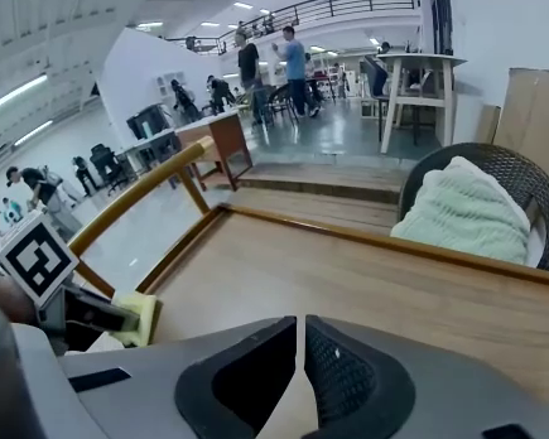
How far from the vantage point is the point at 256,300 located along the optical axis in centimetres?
21.8

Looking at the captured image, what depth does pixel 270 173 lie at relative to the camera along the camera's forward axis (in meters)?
1.705

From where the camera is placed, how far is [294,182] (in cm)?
147.9

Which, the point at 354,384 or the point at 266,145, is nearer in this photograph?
the point at 354,384

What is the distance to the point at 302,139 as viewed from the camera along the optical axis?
2140 millimetres

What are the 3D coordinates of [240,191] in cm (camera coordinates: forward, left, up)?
(179.2, 32.3, 26.7)

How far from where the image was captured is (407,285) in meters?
0.169

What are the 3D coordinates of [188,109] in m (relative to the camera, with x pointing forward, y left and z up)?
(3.649, 1.870, 2.333)

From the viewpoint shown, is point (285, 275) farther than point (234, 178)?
No

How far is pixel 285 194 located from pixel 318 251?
130.3cm

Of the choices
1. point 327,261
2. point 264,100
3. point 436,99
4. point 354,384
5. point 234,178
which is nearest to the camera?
point 354,384

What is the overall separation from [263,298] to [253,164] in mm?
1922

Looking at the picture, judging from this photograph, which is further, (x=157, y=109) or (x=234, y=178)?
(x=157, y=109)

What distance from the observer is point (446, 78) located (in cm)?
75.6

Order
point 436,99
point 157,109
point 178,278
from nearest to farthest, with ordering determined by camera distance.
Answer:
point 178,278
point 436,99
point 157,109

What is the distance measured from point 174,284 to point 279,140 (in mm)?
2367

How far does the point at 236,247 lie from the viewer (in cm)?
29.8

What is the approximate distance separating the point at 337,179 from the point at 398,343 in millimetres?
1382

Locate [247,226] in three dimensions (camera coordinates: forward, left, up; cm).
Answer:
(32.9, 4.6, -1.2)

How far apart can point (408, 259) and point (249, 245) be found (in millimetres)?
223

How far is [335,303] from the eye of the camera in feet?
0.608

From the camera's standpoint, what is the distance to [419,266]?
0.178 metres

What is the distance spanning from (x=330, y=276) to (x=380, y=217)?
3.367ft
